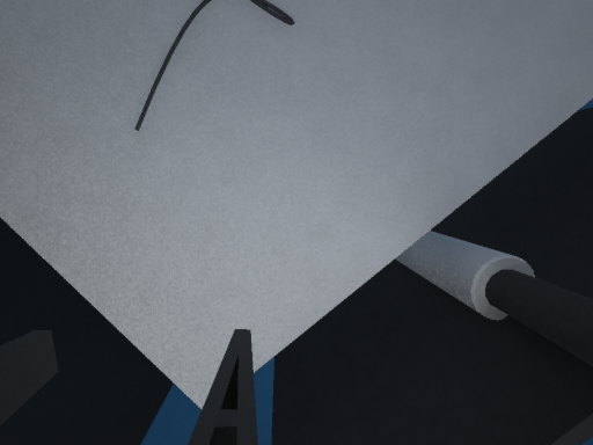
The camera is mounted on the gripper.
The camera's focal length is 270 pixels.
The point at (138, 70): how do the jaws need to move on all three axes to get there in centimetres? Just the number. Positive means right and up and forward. -13.5, 16.6, 27.0
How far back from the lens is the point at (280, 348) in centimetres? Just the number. 36.6
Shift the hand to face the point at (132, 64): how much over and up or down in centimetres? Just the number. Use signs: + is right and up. -14.1, 17.2
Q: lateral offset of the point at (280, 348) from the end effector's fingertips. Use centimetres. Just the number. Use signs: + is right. 2.6
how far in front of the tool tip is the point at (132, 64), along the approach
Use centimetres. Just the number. 27.0
